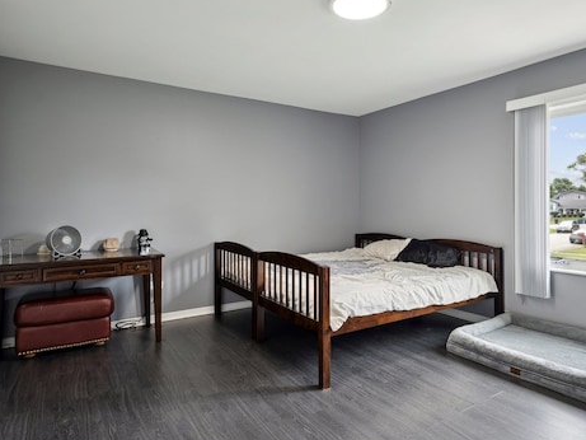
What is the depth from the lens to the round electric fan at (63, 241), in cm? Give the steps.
Edges: (45, 241), (81, 241)
Physical size parallel to the image plane ≈ 29.9 cm
Size in pixels = 81 - 45 = 36 px
Focal length ≈ 400 px
Distance = focal length · physical size / size in pixels = 400 · 29.9 / 36 = 332.2 cm
